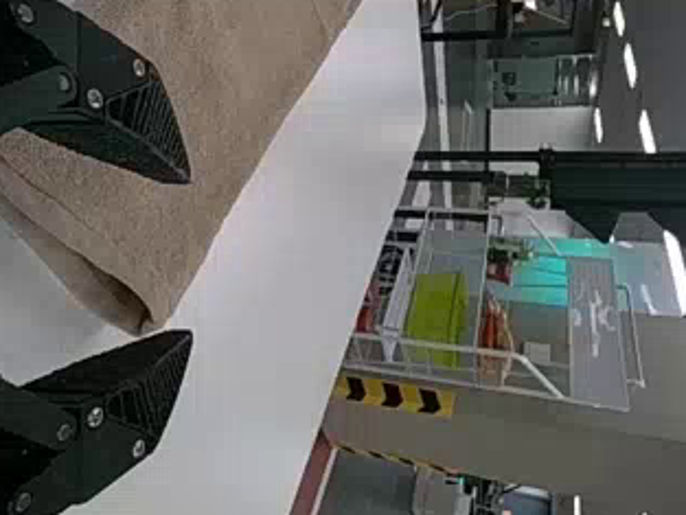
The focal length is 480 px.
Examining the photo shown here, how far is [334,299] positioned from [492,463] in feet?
7.591

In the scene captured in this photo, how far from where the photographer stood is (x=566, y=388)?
217.5 cm

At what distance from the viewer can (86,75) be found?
14.7 cm

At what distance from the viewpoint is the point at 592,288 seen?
197.8 centimetres

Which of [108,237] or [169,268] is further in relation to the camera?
[169,268]

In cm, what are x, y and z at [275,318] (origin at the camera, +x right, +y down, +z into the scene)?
(-7.2, 6.5, 50.9)

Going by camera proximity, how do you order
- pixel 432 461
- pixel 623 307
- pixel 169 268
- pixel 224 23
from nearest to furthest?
pixel 169 268, pixel 224 23, pixel 623 307, pixel 432 461

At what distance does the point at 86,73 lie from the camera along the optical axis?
0.147 meters

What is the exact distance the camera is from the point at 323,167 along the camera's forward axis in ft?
1.974

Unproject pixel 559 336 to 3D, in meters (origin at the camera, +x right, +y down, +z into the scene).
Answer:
(1.108, 0.403, 2.381)

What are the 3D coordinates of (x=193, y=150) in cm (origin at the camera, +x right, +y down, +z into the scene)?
(-10.6, -7.7, 34.3)

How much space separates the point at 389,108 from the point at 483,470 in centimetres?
241.7

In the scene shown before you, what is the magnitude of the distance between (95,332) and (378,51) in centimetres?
65.2

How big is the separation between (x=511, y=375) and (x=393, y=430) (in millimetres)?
748

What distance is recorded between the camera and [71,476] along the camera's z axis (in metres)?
0.139

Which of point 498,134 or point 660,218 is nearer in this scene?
point 660,218

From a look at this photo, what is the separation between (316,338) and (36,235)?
0.401 m

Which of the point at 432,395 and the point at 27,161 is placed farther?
the point at 432,395

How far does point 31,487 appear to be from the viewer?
127 millimetres

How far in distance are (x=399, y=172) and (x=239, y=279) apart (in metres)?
0.570

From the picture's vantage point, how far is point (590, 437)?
81.76 inches

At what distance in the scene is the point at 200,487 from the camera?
1.329ft

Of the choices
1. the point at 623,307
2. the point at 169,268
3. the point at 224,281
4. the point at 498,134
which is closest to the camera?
the point at 169,268
